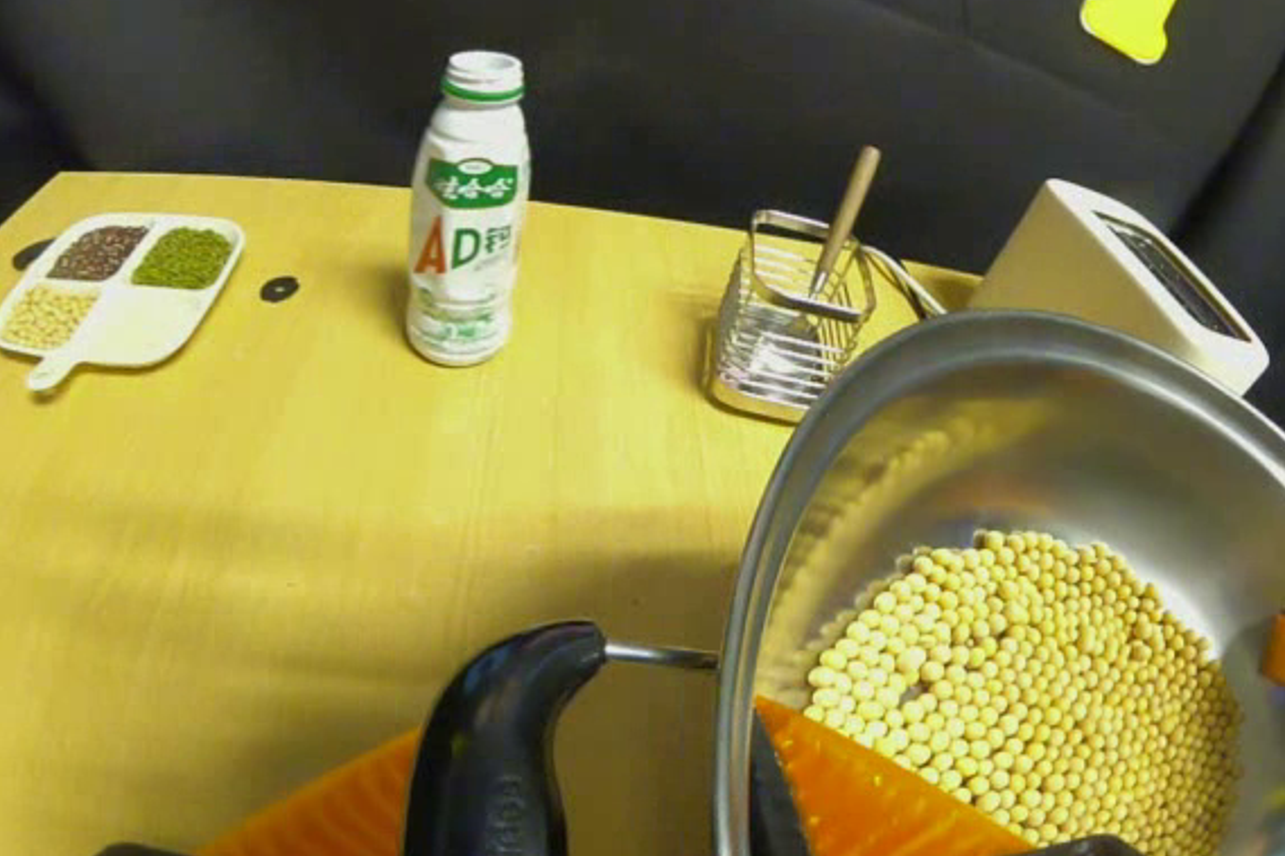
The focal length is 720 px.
**How do the bottle and the worktop compare, which is closer to the camera? Answer in a sentence.**
Of the bottle and the worktop, the shallower in depth is the worktop.

**I'm about to grab the bottle. How wide is it? Tell me briefly.**
The estimated width of the bottle is 2.4 inches.

**how far away is the worktop @ column 116, row 606 from the bottle @ column 470, row 211
Answer in a sentence.**
The distance from the bottle to the worktop is 11.4 inches.

